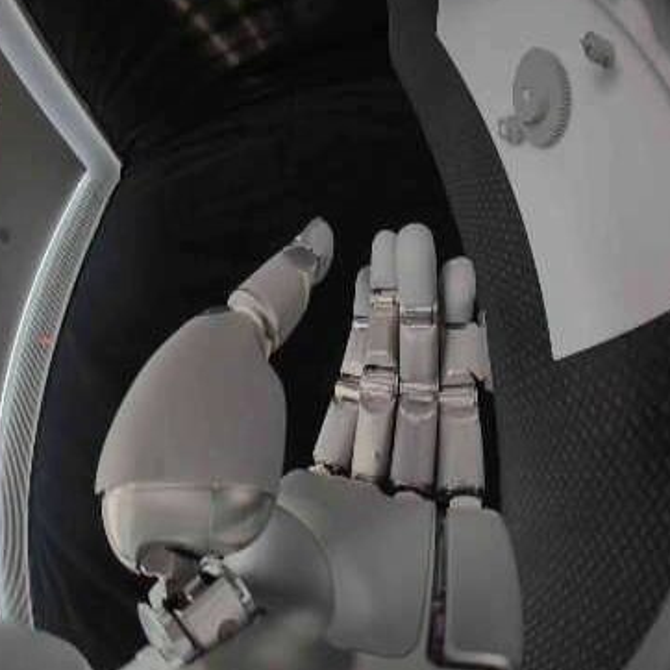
The point at (x=341, y=198) is at a depth of 78.6 centimeters.
In this photo, of the point at (x=78, y=313) and the point at (x=243, y=252), the one closer to the camera is the point at (x=243, y=252).
Of the pair the point at (x=384, y=111) and the point at (x=223, y=136), the one farther out is the point at (x=223, y=136).
In the real scene, the point at (x=384, y=111) and the point at (x=145, y=274) are separated by 114.4 centimeters, point to point.
The camera sees the point at (x=326, y=204) at a depth of 79.1 centimeters.
The straight-line distance between the point at (x=223, y=136) and the point at (x=326, y=204) is 70.4 centimeters.
The z-distance from the camera to the point at (x=145, y=274) is 89.4 centimeters.
The straight-line distance between the point at (x=243, y=252) and the point at (x=78, y=313) is 116.0 centimeters.
